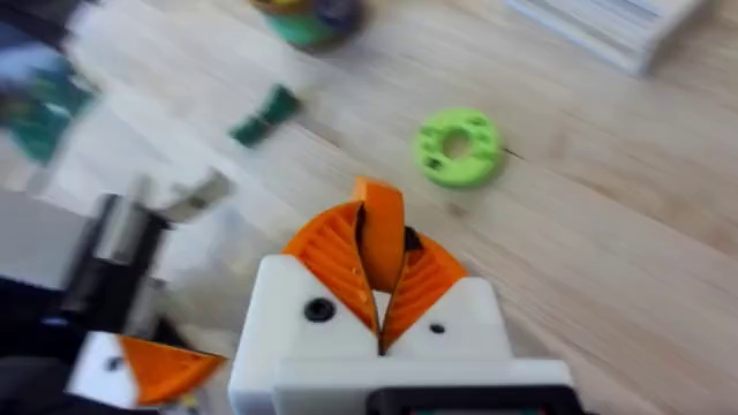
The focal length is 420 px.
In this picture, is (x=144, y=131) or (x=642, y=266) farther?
(x=144, y=131)

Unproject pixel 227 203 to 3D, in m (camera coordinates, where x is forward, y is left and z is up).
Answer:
(0.540, 0.187, -0.003)

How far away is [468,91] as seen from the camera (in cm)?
48.3

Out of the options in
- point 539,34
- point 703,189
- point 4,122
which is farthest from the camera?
point 4,122

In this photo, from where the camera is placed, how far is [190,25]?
688mm

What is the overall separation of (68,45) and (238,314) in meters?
0.669

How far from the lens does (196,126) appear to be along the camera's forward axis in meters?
0.606

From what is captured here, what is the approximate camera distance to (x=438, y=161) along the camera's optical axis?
44.5 cm

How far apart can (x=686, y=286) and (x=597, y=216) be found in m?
0.087

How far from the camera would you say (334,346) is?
128mm

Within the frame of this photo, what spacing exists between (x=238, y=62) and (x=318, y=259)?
1.777 feet

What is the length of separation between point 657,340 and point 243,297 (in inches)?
15.92

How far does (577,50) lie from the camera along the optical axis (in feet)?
1.505

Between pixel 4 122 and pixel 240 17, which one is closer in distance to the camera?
pixel 240 17

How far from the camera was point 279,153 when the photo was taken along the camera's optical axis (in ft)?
1.770

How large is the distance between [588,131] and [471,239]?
160 millimetres

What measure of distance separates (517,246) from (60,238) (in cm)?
38.2

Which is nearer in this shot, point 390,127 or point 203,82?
point 390,127

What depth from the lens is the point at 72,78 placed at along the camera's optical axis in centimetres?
73.4

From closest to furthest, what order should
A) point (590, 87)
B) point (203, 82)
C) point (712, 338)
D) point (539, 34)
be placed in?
point (712, 338) → point (590, 87) → point (539, 34) → point (203, 82)

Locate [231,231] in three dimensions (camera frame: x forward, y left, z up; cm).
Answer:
(52.2, 17.7, -3.7)

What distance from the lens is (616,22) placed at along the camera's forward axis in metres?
0.433

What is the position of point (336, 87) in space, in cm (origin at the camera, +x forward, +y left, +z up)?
(54.8, 4.9, 14.9)
